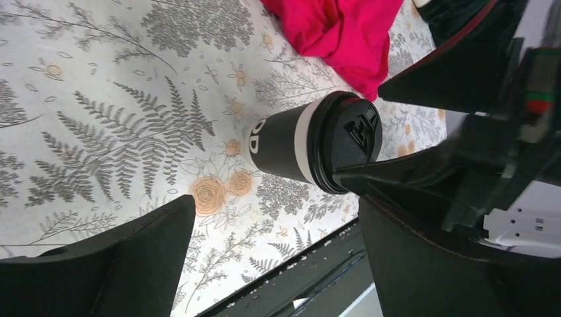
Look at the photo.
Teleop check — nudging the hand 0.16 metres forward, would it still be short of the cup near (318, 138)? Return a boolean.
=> false
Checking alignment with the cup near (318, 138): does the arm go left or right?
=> right
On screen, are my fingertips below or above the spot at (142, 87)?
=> below
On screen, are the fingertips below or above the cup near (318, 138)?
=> below
